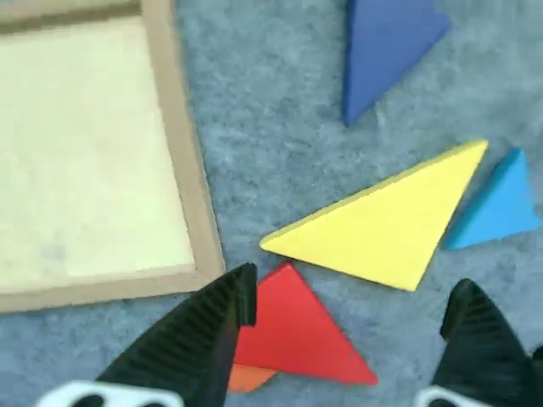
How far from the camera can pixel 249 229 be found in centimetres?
16.5

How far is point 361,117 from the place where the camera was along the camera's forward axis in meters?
0.148

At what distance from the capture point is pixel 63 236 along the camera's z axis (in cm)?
16.7

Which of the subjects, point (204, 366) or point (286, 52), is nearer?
point (204, 366)

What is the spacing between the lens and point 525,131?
0.484 feet

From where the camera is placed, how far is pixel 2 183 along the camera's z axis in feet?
0.525

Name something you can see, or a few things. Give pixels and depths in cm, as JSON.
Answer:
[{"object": "dark blue triangle", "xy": [381, 42], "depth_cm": 13.2}, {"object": "light blue triangle", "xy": [496, 209], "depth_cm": 14.8}]

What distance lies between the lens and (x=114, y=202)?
0.531 feet

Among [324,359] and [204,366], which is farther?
[324,359]

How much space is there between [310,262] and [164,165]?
7.1 centimetres

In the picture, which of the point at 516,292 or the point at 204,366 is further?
the point at 516,292

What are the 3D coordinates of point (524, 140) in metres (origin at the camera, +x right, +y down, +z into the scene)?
(0.094, -0.025, 0.148)

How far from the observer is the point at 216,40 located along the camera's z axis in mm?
143

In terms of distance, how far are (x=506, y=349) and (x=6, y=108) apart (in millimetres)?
186

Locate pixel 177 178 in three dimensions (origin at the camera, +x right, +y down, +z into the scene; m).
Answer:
(-0.041, -0.010, 0.151)

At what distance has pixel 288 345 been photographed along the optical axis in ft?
0.553

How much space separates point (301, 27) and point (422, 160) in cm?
6.9

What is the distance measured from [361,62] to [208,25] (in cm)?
5.7
